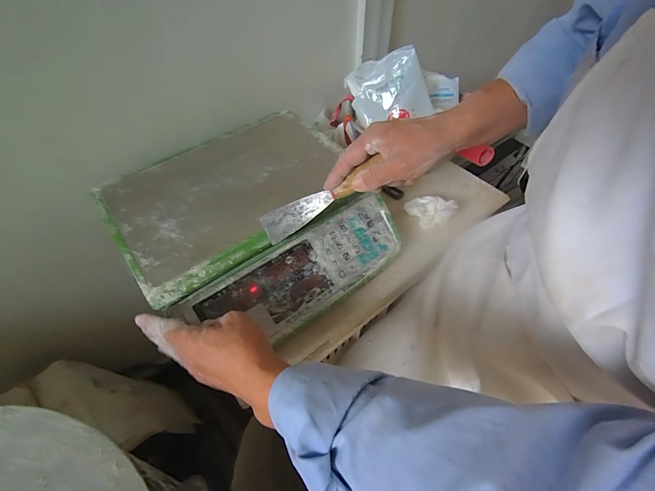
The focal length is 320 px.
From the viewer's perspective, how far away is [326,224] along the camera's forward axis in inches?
17.29

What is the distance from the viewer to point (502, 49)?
1027 mm

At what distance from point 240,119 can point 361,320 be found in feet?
1.390

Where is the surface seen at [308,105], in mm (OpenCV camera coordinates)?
(-41, -299, 691)

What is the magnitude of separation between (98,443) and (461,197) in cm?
57.9

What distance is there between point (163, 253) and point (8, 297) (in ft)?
1.129

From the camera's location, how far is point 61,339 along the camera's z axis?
0.602 metres

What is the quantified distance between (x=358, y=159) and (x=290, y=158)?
0.577 feet

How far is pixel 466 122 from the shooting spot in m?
0.311

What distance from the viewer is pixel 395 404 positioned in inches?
7.91

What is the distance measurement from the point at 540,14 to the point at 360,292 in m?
1.136

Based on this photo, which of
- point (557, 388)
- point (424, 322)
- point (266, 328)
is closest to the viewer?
point (557, 388)

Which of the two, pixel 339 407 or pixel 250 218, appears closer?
pixel 339 407

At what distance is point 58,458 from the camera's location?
0.228m

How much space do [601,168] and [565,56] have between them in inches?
6.87

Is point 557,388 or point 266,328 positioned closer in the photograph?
point 557,388

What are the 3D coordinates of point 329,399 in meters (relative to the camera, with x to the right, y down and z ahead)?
(0.002, 0.105, 0.222)

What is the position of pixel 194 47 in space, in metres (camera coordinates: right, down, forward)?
(-0.186, -0.278, 0.455)

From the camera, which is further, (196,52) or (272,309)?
(196,52)

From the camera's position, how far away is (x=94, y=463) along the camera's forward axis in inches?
9.03

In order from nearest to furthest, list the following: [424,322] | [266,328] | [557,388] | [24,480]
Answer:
[24,480] → [557,388] → [266,328] → [424,322]

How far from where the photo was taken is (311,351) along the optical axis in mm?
412

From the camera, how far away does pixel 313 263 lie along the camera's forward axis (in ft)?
1.384
